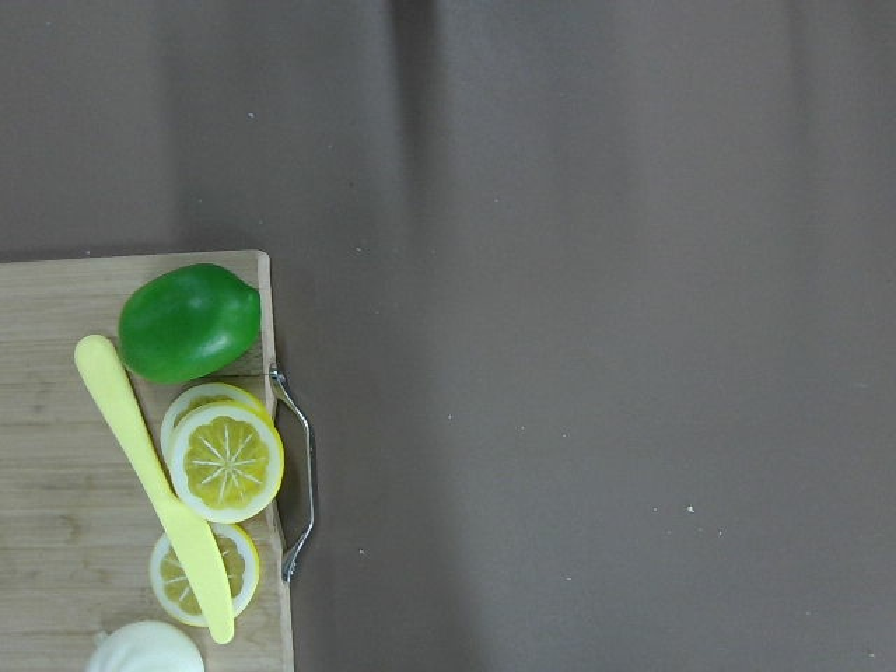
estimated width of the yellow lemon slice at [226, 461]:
5.8 cm
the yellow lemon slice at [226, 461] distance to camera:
32.1 cm
